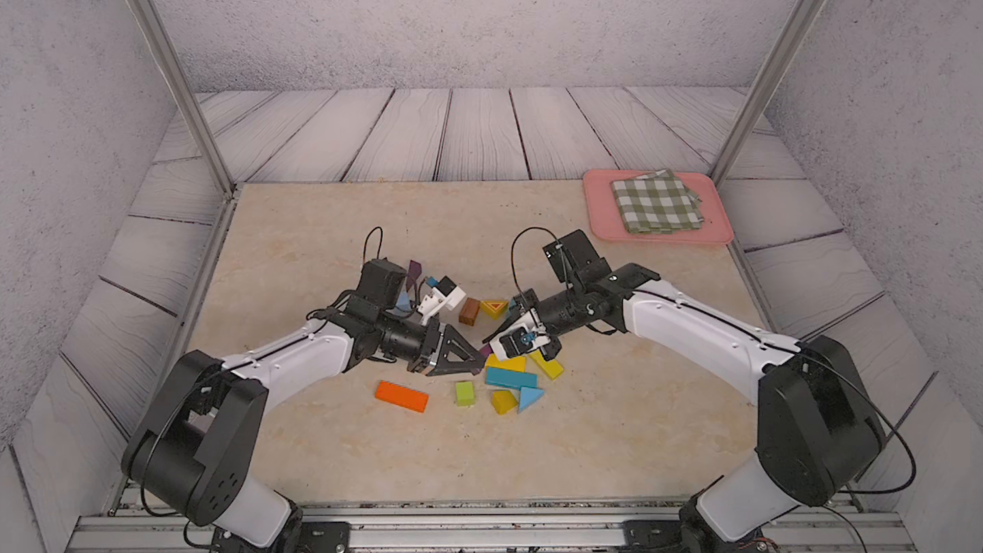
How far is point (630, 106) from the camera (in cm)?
111.5
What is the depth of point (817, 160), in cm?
93.4
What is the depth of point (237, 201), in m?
1.228
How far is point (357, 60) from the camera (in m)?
1.033
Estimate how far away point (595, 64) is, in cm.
104.1
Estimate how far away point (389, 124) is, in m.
1.151
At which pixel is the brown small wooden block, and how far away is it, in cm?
(469, 313), 99.5 cm
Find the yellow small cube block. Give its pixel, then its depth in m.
(504, 402), 0.874 m
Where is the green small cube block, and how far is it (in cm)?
(465, 392), 88.0 cm
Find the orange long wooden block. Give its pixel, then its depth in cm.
(387, 392), 91.5 cm
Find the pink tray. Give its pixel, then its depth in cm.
(602, 202), 119.9 cm
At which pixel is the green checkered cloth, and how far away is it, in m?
(654, 201), 1.180 m
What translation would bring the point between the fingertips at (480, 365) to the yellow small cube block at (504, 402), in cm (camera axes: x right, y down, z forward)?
4.7, 9.1, 10.1
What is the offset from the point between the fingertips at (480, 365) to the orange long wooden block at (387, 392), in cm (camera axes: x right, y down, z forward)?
-15.7, 8.8, 14.3
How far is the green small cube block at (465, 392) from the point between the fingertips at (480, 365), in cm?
13.4
